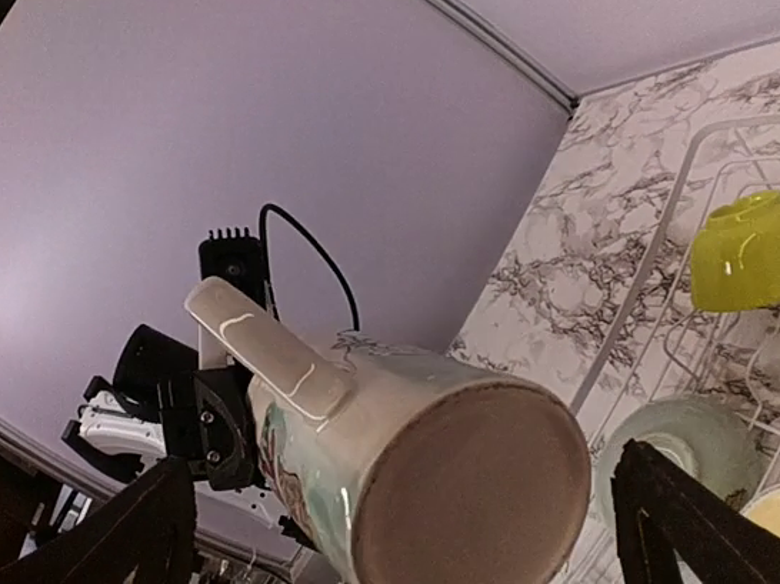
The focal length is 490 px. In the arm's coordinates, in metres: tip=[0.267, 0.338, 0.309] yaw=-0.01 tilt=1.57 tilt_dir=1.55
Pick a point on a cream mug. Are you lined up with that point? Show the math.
Cream mug: at (429, 469)
Where the gripper would land, going straight down: (443, 502)
Gap right in the image ≈ 0.002 m
Gap up in the image ≈ 0.006 m
Image right, in the arm's axes = (cos(yaw), sin(yaw)) = (cos(-0.01), sin(-0.01)) = (1.000, -0.010)
Image up, in the arm's axes = (-sin(yaw), cos(yaw)) = (0.010, 1.000)
Move = gap right × image right + gap up × image up = 0.002 × (1.000, -0.010) + 0.006 × (0.010, 1.000) = (0.002, 0.006) m
New position = tip + move = (0.267, 0.338) + (0.002, 0.006) = (0.269, 0.344) m
Length of the move = √(0.002² + 0.006²) = 0.006 m
Lined up (within 0.02 m)? 0.006 < 0.02, so yes
